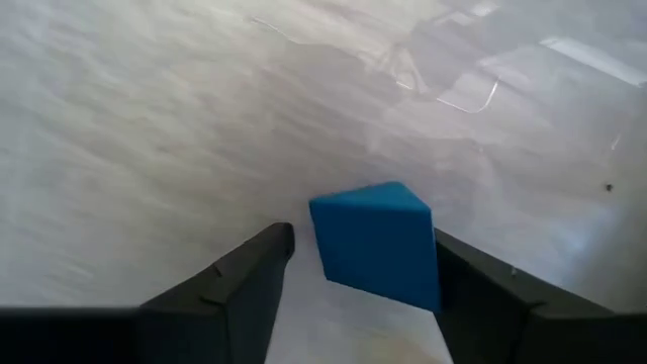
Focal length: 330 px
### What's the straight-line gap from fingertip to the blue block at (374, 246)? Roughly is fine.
Looks like 0.02m.

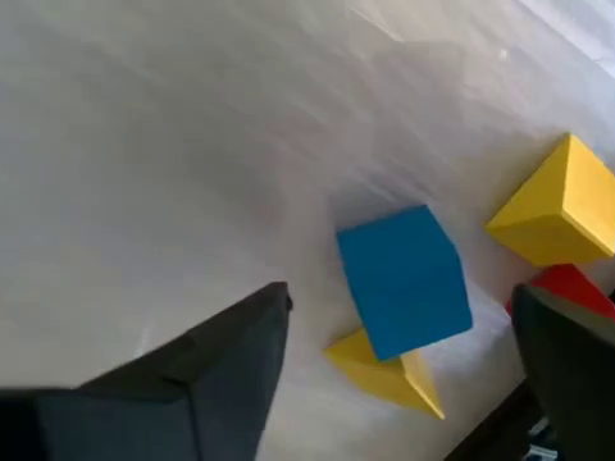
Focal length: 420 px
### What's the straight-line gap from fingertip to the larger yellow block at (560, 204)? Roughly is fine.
Looks like 0.05m.

